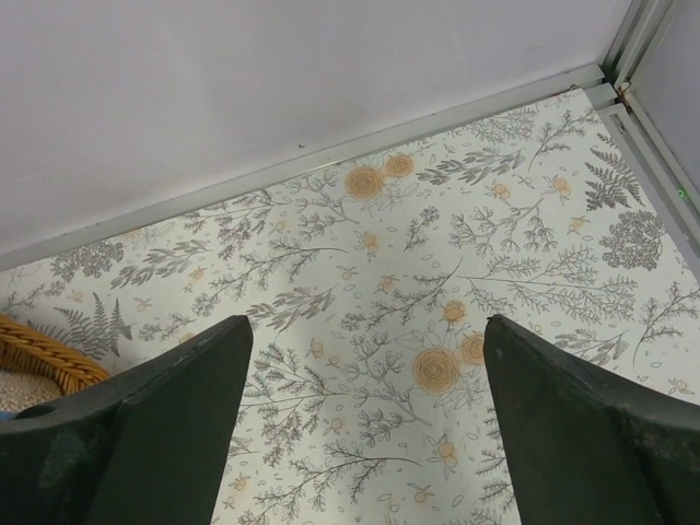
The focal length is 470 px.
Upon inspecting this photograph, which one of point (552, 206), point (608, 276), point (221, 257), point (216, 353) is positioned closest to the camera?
point (216, 353)

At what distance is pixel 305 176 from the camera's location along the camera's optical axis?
50.6 cm

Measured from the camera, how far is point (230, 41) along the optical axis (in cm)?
37.6

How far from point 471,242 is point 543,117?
6.38 inches

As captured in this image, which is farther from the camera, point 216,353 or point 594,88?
point 594,88

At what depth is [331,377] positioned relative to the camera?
1.382 ft

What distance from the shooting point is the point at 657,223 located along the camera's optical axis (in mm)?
425

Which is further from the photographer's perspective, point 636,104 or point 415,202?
point 636,104

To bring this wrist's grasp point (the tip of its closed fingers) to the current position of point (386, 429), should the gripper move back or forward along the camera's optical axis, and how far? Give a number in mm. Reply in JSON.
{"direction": "forward", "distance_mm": 249}

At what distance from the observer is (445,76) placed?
0.477 meters

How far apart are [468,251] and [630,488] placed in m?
0.391

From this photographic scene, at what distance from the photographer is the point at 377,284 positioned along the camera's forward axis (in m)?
0.447

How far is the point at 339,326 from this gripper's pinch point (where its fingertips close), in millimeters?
292

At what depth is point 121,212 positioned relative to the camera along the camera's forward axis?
531mm

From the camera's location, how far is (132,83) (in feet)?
1.268

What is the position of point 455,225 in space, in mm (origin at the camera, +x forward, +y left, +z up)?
(457, -103, 36)

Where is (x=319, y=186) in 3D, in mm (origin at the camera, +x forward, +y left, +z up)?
(498, 31, 79)

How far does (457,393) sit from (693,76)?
0.373 m

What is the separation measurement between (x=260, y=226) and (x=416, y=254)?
0.162m

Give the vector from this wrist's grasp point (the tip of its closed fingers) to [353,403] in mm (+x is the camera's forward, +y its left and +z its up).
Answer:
(261, 1, -102)

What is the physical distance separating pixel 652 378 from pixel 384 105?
1.167ft

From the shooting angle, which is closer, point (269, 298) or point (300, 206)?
point (269, 298)

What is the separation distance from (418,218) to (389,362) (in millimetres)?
145

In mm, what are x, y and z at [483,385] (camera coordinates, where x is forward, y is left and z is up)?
(399, -115, -105)

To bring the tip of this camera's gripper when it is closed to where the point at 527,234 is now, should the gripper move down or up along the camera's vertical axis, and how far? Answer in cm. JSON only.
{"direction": "up", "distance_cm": 4.6}

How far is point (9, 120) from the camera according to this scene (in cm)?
38.7

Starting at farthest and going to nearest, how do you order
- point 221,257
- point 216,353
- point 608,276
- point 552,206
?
point 221,257 → point 552,206 → point 608,276 → point 216,353
